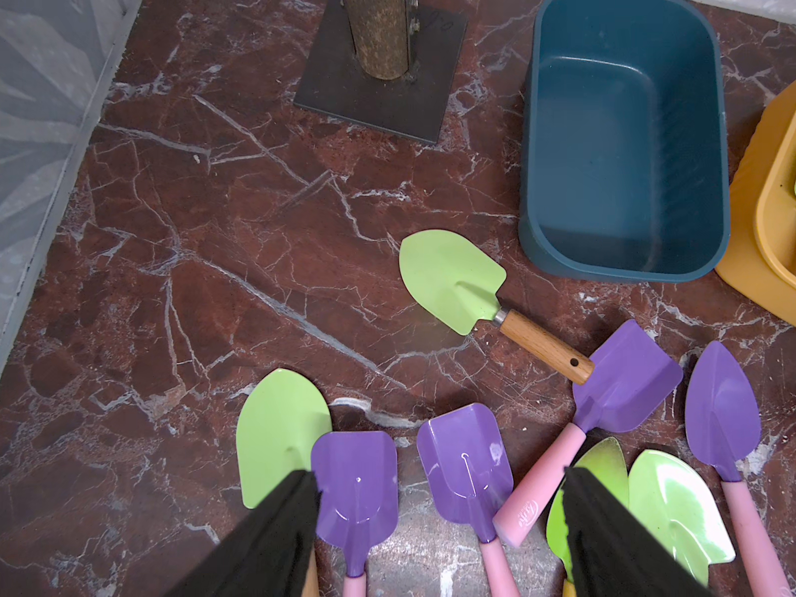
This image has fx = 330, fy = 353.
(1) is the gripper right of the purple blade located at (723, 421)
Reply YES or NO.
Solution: NO.
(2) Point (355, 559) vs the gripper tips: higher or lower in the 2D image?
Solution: Point (355, 559) is lower in the 2D image.
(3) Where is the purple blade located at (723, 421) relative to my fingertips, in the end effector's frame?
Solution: The fingertips will meet the purple blade located at (723, 421) after a gripper-frame move of 10.2 inches to the right, 5.7 inches down and 6.3 inches forward.
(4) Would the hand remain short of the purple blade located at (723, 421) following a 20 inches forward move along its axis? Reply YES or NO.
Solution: NO.
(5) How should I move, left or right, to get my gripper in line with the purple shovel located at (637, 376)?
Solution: The answer is right.
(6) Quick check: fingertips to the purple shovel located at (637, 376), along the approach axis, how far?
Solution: 6.9 inches along the approach axis.
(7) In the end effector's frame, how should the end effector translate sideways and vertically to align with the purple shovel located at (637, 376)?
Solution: It's 7.0 inches to the right and 4.2 inches down.
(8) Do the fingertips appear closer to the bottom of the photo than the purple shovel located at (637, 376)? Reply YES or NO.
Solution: YES.
